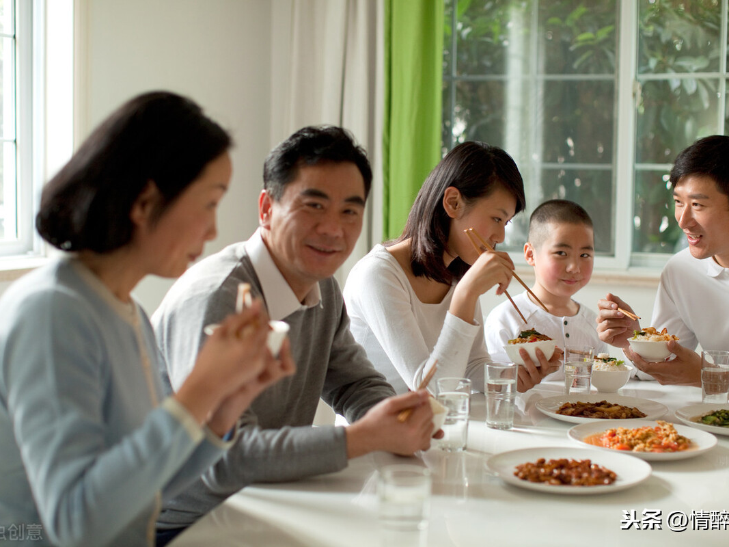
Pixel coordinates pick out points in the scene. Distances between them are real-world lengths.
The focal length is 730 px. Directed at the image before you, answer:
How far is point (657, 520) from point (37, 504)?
942 mm

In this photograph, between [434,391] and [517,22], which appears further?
[517,22]

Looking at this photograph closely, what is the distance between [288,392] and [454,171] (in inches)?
38.1

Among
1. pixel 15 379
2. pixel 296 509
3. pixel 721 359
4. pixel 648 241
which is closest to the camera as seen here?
pixel 15 379

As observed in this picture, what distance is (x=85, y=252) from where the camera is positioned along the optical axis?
1081mm

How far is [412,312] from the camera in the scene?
213cm

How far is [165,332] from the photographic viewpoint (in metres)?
1.44

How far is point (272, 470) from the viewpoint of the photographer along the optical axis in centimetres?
130

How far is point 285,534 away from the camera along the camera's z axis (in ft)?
3.67

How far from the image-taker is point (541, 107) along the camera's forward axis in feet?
13.6

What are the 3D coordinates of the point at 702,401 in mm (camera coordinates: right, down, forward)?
(921, 350, 1989)

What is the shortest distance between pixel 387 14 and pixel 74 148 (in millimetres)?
1926

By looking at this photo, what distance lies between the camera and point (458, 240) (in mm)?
2280

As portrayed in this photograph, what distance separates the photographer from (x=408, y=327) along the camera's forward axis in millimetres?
2047

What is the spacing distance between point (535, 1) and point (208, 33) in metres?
1.80

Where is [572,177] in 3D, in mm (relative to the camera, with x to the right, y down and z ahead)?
(1177, -544, 4142)

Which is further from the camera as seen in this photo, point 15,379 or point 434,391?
point 434,391

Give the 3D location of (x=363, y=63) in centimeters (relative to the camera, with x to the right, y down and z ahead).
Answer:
(0, -118, 413)

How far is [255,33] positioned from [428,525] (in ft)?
12.2

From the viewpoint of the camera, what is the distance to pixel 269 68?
445 centimetres

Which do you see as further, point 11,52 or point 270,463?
point 11,52

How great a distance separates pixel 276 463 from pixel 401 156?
3.00 metres

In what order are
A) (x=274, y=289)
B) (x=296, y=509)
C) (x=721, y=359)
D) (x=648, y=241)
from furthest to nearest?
(x=648, y=241) > (x=721, y=359) > (x=274, y=289) > (x=296, y=509)
